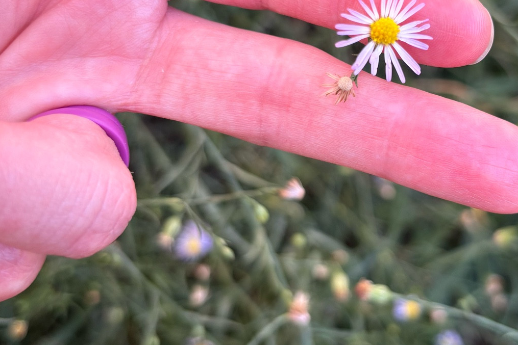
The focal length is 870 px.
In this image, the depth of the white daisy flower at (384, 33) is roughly 0.16 m.
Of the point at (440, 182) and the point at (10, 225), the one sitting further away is the point at (440, 182).
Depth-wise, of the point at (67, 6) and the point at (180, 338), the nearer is the point at (67, 6).
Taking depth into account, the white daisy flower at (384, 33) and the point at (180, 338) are 0.09 m apart.
